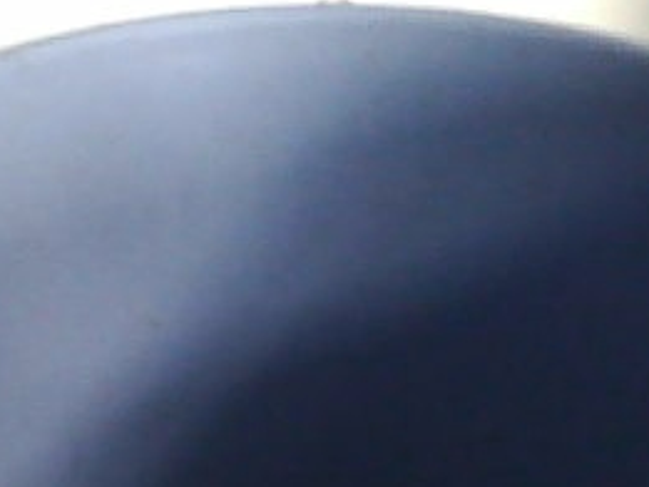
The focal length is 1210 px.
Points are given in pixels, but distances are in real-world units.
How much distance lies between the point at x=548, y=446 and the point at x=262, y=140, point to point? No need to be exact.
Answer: About 44 mm.
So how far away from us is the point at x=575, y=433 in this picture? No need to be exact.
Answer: Its depth is about 126 mm.
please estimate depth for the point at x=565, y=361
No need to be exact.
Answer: It's roughly 126 mm from the lens.
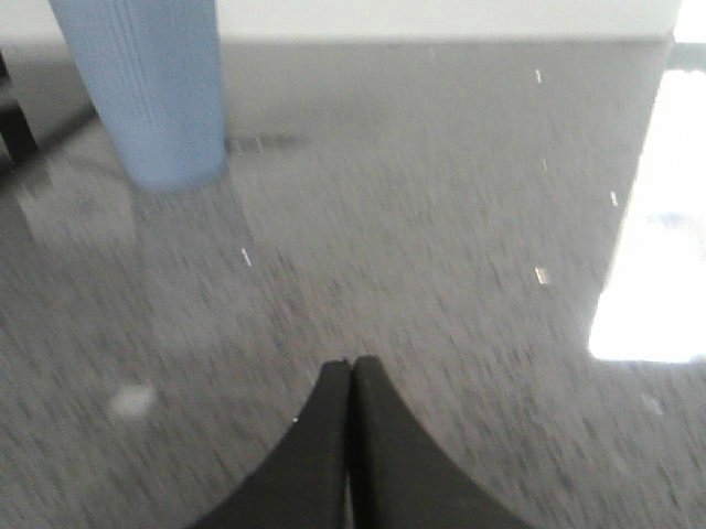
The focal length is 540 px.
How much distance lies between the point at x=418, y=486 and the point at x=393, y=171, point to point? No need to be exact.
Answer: About 268 mm.
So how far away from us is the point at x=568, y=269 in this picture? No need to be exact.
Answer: Its depth is about 237 mm.
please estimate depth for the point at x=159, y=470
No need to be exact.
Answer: It's roughly 159 mm from the lens.
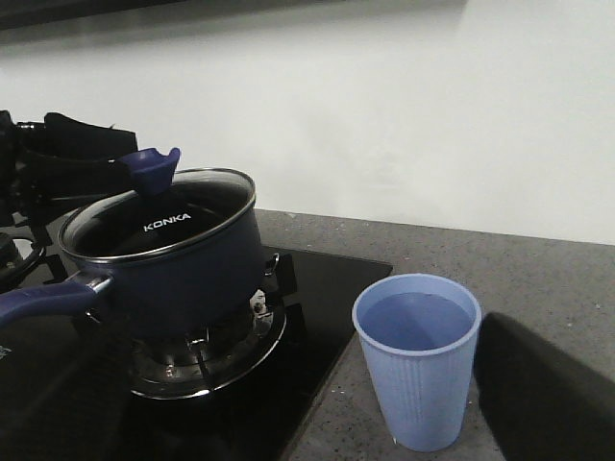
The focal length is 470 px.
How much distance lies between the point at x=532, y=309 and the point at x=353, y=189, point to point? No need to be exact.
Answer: About 278 mm.
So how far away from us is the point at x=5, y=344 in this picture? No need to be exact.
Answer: Its depth is about 528 mm.
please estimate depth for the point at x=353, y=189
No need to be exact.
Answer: It's roughly 645 mm from the lens.
